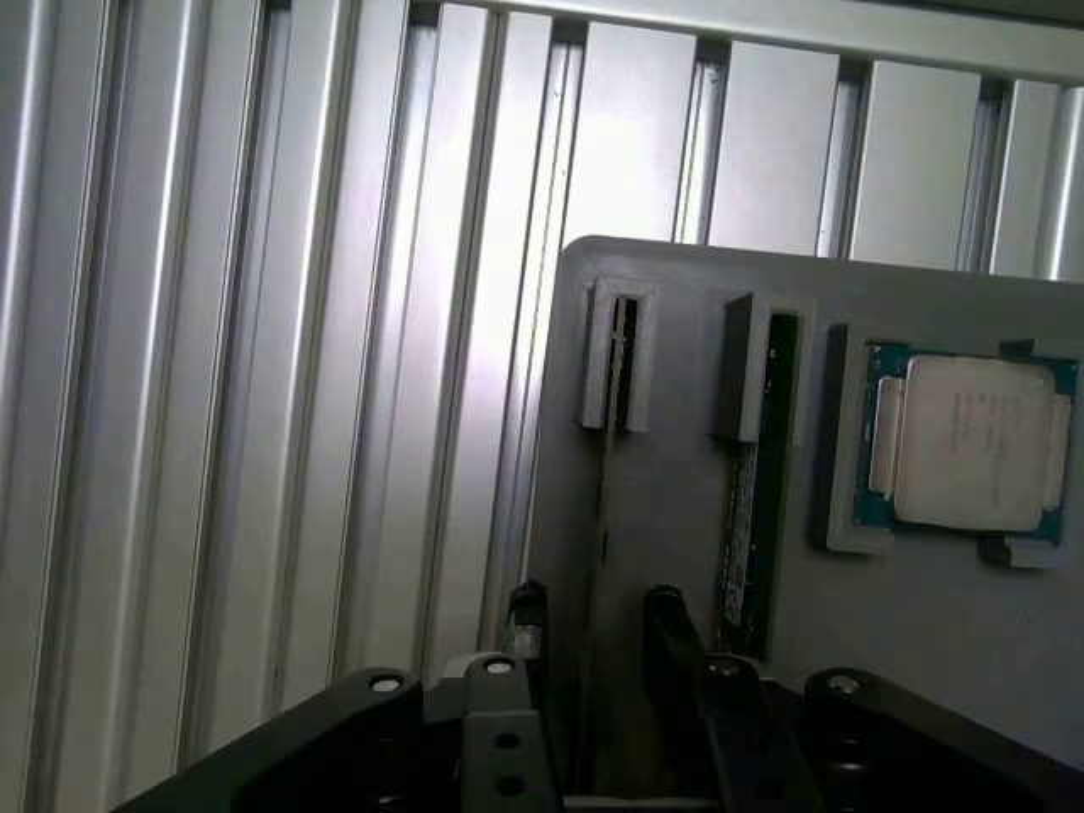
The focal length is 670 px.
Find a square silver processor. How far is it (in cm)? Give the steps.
Position in the image: (973, 431)
Opposite edges: (874, 432), (1064, 454)
Apparent size = sqrt((1064 - 874)^2 + (454 - 432)^2) = 191 px
Actual size ≈ 4.9 cm
Depth = focal length * actual size / apparent size = 670 * 4.9 / 191 = 17.2 cm
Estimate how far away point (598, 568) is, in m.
0.171
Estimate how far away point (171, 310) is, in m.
0.180
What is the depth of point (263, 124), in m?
0.182
